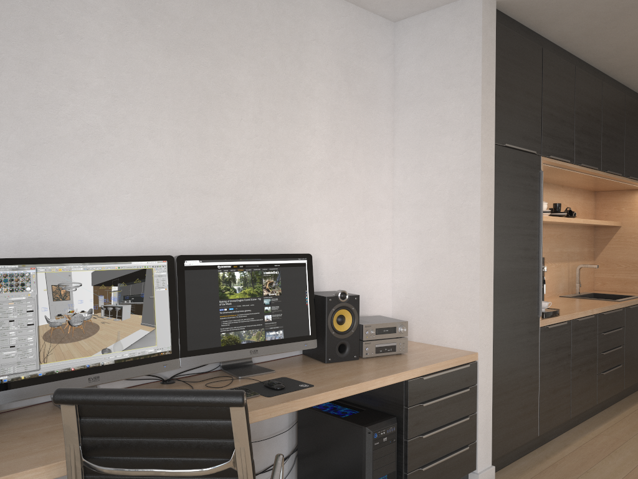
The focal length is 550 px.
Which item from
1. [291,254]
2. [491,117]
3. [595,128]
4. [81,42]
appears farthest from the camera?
[595,128]

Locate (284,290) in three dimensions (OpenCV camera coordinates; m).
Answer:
(-0.16, 0.24, 2.61)

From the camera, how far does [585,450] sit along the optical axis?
3.59 meters

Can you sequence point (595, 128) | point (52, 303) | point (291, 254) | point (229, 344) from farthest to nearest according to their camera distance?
point (595, 128), point (291, 254), point (229, 344), point (52, 303)

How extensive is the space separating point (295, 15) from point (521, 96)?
4.75 feet

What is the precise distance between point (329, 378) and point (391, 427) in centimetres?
41

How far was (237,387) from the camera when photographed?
7.40 feet

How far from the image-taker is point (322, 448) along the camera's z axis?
2.64 m

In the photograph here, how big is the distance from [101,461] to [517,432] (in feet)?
8.69

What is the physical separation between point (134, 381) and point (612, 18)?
10.9 ft

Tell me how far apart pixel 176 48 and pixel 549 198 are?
376 cm

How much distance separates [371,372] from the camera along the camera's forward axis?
2521 mm

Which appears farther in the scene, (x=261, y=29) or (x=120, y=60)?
(x=261, y=29)

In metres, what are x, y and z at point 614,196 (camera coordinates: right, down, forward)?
(3.00, -0.44, 5.61)

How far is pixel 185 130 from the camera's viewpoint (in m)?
2.42

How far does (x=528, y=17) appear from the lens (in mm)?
3319

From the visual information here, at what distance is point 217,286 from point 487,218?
155cm

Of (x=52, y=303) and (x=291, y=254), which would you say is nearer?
(x=52, y=303)

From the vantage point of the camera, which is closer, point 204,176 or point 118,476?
point 118,476

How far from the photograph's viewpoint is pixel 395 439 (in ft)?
8.37

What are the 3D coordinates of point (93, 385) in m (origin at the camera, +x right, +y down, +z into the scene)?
(-0.80, 0.52, 1.97)

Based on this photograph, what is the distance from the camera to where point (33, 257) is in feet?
6.10

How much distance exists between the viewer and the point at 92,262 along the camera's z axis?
201cm
